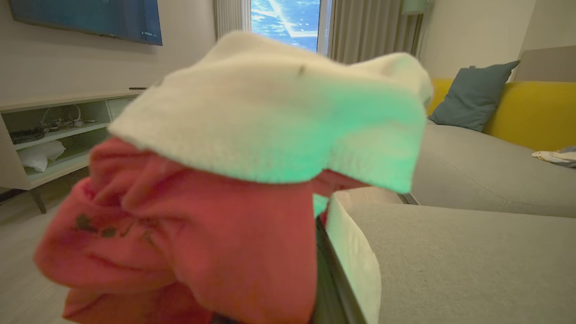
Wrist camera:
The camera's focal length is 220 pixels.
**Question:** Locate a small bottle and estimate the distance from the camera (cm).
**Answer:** I can't answer that: there isn't a small bottle in the photo.

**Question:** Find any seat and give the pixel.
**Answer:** (450,252)

